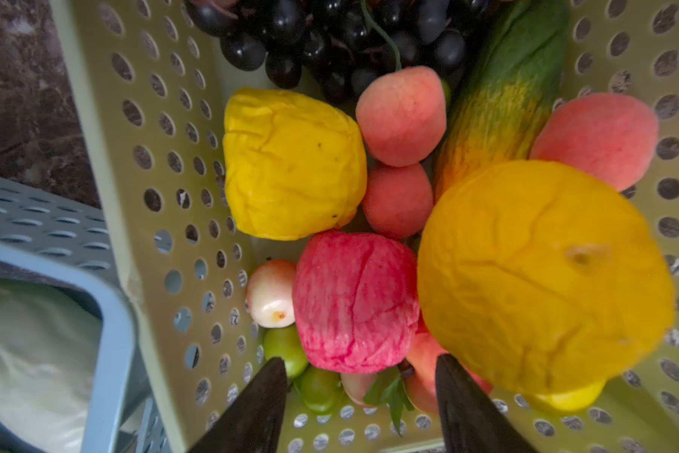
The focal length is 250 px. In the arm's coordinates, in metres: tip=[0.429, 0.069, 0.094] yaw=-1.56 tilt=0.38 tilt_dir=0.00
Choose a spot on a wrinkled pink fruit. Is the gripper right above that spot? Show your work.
Wrinkled pink fruit: at (353, 302)
Where the gripper would land: (359, 347)
Offset right in the picture ≈ -0.002 m
Offset up in the picture ≈ 0.019 m
Picture right, in the arm's axes = (cos(yaw), sin(yaw)) = (cos(-1.56), sin(-1.56)) = (0.011, -1.000)
Picture up, in the arm's axes = (-sin(yaw), cos(yaw)) = (1.000, 0.011)
Move = offset right × picture right + offset up × picture up = -0.002 × (0.011, -1.000) + 0.019 × (1.000, 0.011) = (0.019, 0.002) m
New position = tip + move = (0.429, 0.069) + (0.019, 0.002) = (0.448, 0.071) m
Distance to move = √(0.019² + 0.002²) = 0.019 m
Lined up (within 0.02 m)? 0.019 < 0.02, so yes
